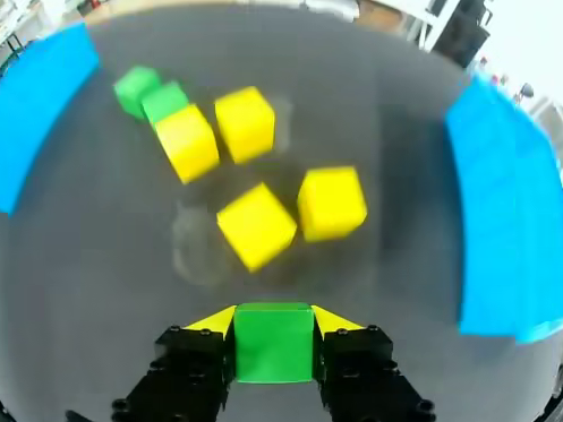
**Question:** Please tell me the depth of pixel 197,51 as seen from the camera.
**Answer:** 20.1 cm.

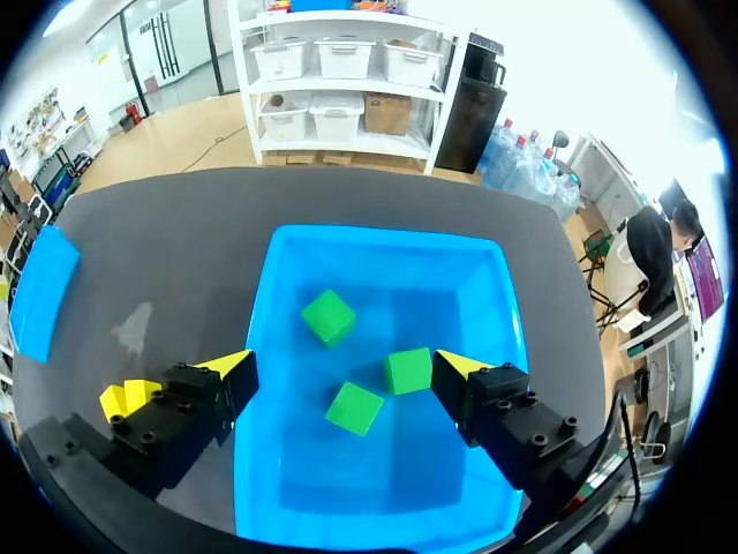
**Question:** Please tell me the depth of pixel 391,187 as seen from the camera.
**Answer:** 29.1 cm.

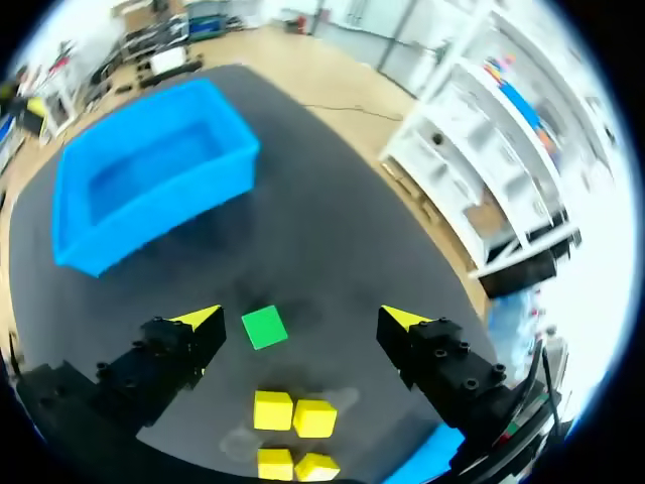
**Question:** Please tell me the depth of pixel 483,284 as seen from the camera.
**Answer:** 119.4 cm.

